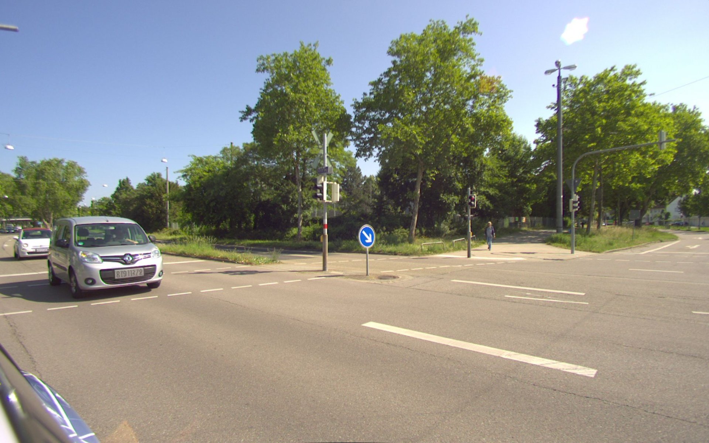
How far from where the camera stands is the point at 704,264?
13369 mm

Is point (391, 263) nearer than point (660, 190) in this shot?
Yes

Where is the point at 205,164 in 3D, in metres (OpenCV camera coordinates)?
(-14.83, -5.55, 38.10)

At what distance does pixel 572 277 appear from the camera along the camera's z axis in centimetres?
1026

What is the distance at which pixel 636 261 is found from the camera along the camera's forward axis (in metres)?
15.1

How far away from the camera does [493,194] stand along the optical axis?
115 feet

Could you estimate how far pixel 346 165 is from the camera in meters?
37.5

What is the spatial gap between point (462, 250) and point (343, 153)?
19.9 metres

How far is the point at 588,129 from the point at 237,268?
89.3 feet

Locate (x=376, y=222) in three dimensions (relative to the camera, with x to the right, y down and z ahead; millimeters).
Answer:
(2628, 213, 34585)

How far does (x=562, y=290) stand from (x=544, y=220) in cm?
4760

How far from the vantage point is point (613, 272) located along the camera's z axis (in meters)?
11.0

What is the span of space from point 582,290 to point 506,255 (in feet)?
33.8

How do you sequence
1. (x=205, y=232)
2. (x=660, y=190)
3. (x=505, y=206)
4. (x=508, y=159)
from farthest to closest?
(x=660, y=190)
(x=205, y=232)
(x=508, y=159)
(x=505, y=206)

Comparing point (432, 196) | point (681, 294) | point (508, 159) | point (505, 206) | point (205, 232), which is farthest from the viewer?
point (205, 232)

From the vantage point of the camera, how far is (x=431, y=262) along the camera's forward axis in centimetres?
1499

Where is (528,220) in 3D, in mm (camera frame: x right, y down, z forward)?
(21908, 80, 44997)

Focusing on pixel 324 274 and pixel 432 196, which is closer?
pixel 324 274

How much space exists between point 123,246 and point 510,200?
3384 centimetres

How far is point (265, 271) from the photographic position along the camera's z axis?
1199cm

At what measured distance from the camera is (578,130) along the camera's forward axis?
88.5 feet

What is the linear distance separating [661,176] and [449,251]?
4639cm

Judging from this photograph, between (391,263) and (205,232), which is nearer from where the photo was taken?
(391,263)
